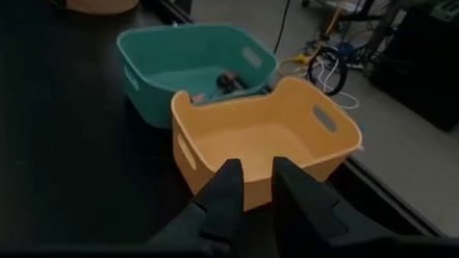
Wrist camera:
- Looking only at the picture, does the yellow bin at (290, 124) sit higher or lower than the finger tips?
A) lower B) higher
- B
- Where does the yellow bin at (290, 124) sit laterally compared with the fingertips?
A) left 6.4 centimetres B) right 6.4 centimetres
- B
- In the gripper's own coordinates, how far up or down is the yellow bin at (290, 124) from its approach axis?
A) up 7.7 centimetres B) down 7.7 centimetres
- B
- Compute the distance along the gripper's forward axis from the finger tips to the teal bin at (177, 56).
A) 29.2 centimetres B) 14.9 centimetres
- A
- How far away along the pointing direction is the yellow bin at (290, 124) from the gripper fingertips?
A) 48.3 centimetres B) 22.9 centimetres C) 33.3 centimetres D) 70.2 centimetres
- B
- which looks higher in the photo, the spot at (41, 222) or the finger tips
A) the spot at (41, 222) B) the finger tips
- B
